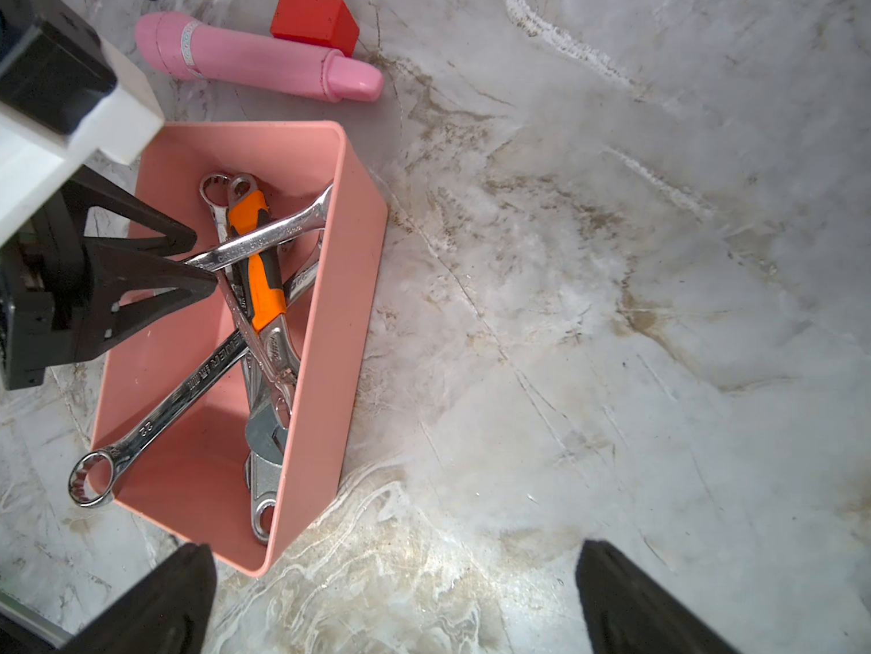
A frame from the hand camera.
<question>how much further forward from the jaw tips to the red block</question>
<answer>Roughly 0.282 meters ahead of the tips.</answer>
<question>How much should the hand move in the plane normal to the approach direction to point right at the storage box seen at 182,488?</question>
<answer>It's 0.152 meters to the left and 0.118 meters down.</answer>
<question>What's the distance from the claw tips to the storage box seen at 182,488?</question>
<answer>I'd put it at 0.234 meters.</answer>
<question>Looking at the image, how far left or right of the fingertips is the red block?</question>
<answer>About 0.065 meters to the left, I think.</answer>
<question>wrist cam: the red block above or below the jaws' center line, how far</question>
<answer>The red block is 0.154 meters up.</answer>
